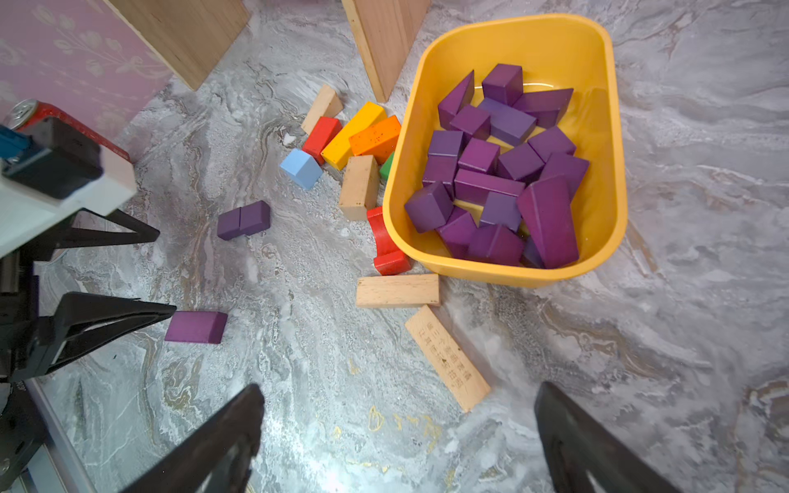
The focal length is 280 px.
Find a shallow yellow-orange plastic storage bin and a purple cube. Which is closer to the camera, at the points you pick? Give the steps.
Shallow yellow-orange plastic storage bin: at (560, 47), depth ≈ 26.9 cm
Purple cube: at (428, 206), depth ≈ 23.8 cm
Compare the depths: 23.8 < 26.9
Answer: purple cube
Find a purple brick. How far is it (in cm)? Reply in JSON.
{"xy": [193, 325], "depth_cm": 28.4}
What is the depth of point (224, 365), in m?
0.275
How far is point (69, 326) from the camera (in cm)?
17.5
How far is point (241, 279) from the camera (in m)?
0.311
